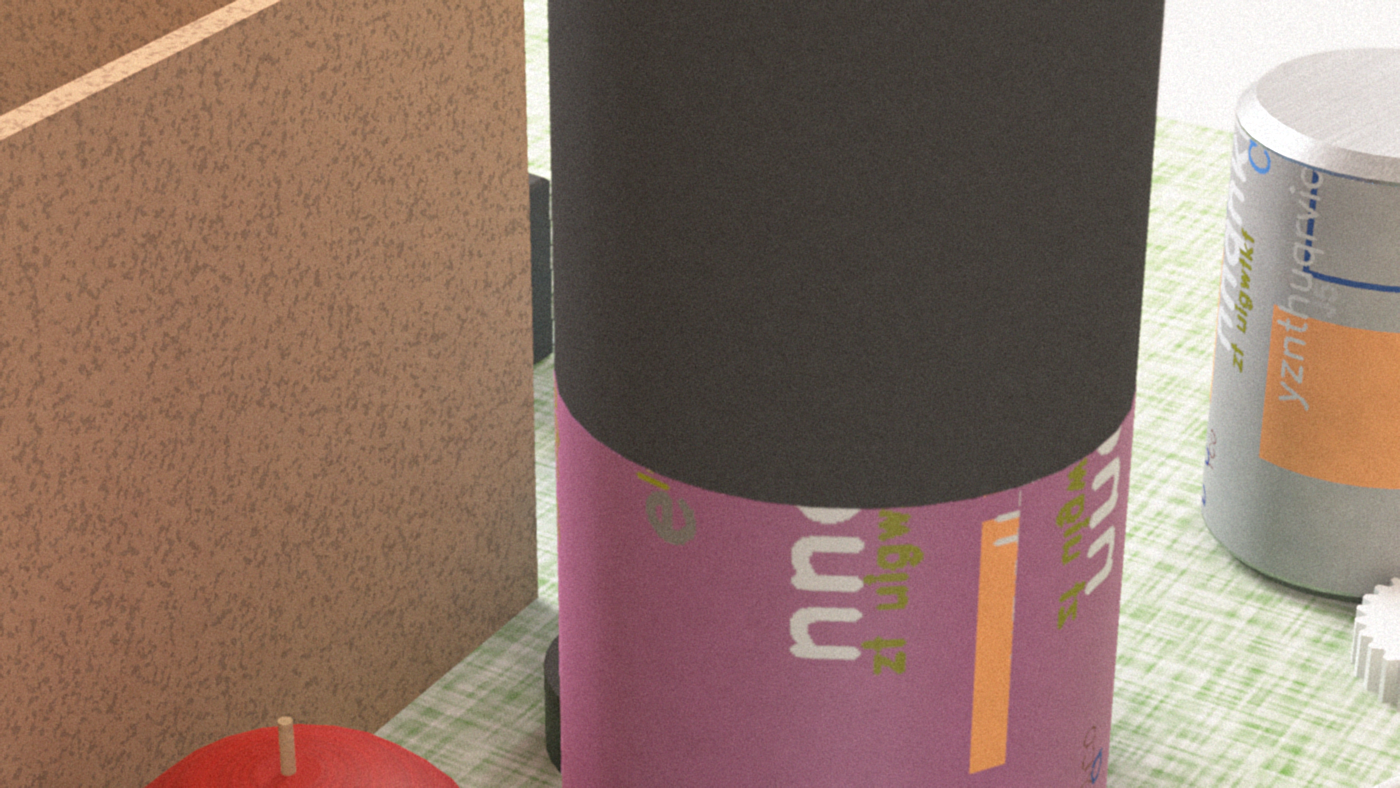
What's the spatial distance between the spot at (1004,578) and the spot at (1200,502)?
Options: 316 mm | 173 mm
316 mm
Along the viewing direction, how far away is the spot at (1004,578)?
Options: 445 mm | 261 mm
445 mm
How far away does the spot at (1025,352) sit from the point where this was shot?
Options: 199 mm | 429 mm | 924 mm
429 mm
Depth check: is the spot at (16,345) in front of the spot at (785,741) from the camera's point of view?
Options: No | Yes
No
